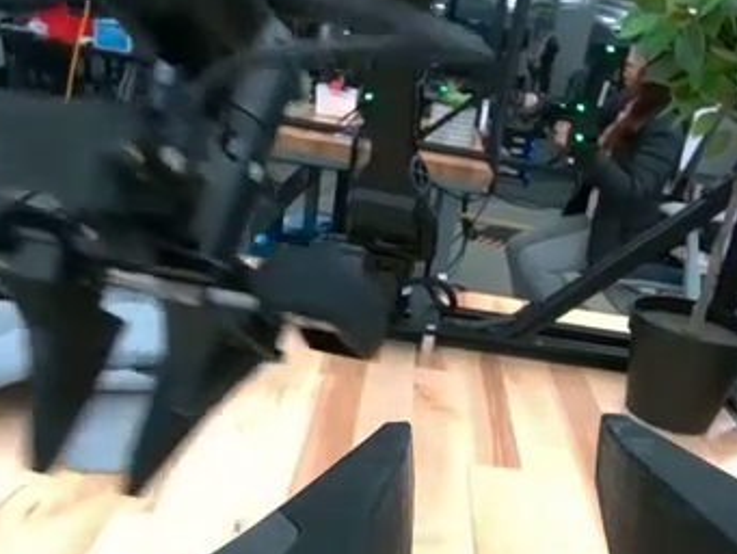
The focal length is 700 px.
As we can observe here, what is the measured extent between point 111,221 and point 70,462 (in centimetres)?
26.8

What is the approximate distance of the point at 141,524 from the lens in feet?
1.377

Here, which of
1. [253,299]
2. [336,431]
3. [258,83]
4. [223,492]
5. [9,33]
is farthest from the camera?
[9,33]

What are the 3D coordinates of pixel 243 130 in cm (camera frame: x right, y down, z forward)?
(-4.9, -5.8, 29.1)

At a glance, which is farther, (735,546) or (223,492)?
(223,492)

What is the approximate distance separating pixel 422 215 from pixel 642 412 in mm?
280

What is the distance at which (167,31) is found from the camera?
265 millimetres

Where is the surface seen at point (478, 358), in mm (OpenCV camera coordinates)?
(115, 84, 716)

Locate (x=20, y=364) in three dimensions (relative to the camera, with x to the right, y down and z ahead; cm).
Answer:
(-24.2, 6.2, 51.1)

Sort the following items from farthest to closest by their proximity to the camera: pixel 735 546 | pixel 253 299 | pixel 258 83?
1. pixel 258 83
2. pixel 253 299
3. pixel 735 546

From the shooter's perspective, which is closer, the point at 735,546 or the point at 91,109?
the point at 735,546

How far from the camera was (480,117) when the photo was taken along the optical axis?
223.8 centimetres

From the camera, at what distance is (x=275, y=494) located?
1.515 ft

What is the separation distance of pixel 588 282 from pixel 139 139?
0.562 m

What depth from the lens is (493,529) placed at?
1.483ft

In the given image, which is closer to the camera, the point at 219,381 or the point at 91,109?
the point at 91,109

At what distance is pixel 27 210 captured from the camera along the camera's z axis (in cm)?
29.6

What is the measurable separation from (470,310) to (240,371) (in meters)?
0.528

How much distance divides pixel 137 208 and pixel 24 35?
5061 mm

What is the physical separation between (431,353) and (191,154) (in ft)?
1.595

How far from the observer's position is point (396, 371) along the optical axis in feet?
2.171

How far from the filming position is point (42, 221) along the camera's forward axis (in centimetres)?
29.4

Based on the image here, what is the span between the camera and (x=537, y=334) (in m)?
0.761
